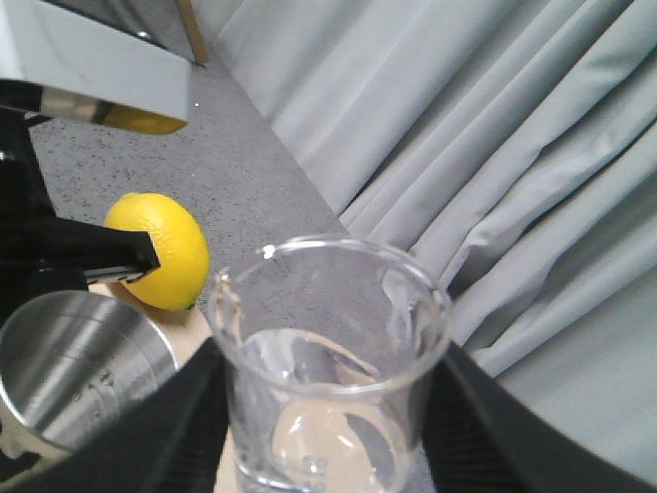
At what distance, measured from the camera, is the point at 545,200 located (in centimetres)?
53.2

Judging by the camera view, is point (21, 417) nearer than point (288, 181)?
Yes

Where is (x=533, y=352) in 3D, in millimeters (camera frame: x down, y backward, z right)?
(135, -582, 231)

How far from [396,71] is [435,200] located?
175 mm

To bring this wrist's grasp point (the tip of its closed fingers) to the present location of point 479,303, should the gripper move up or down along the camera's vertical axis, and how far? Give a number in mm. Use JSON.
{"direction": "down", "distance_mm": 46}

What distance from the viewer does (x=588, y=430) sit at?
545mm

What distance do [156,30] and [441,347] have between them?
76.7cm

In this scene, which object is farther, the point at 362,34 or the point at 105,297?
the point at 362,34

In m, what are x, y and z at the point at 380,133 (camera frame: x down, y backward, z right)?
(-0.136, -0.665, 0.064)

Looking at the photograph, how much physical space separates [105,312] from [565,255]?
511 millimetres

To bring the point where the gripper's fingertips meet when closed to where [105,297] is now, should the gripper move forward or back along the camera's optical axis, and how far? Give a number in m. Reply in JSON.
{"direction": "forward", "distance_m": 0.019}

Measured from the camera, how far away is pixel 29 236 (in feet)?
0.554

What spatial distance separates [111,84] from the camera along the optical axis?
0.442ft

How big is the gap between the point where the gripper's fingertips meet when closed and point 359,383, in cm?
2.2

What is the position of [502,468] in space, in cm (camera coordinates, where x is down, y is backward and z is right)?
(3.3, -7.2, 2.4)

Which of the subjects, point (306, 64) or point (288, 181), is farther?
point (306, 64)

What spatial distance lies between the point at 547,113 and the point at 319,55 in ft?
1.156

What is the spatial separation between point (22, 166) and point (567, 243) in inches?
19.61

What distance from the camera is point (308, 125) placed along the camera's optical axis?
74.8cm

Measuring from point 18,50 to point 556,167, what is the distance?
513 millimetres

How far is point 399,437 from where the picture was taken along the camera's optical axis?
3.97 inches

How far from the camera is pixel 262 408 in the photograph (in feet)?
0.309

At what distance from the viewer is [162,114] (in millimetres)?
150

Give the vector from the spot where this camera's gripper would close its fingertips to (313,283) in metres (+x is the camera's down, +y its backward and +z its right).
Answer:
(-0.020, -0.006, -0.005)

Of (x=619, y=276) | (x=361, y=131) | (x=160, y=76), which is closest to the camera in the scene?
(x=160, y=76)

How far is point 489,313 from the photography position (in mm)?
576

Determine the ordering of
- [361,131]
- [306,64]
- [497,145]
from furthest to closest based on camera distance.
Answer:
1. [306,64]
2. [361,131]
3. [497,145]
